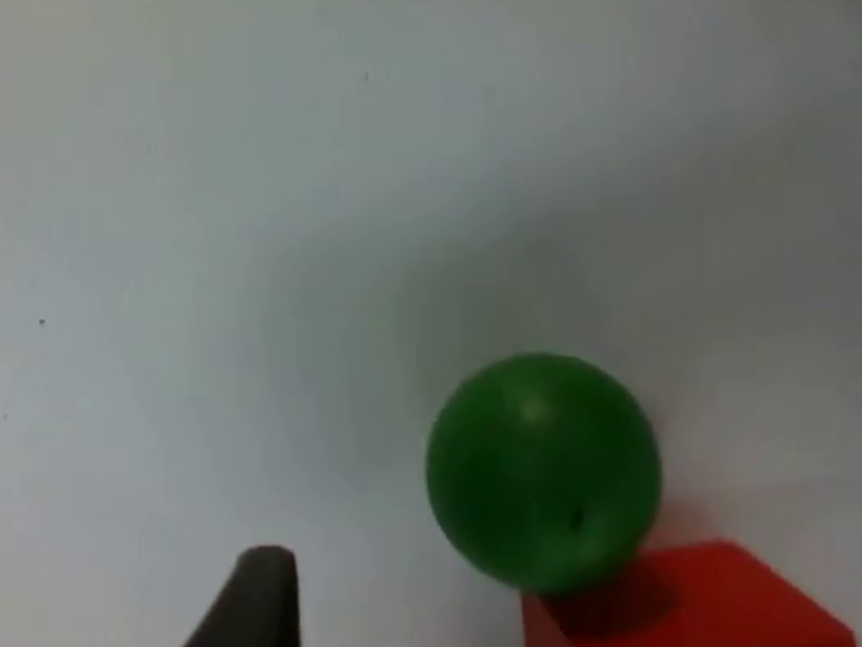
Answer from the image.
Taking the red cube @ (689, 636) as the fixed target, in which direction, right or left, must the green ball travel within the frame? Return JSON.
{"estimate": "right"}
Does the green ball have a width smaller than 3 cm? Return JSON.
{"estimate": false}
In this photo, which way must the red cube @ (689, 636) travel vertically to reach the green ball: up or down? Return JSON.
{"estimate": "up"}
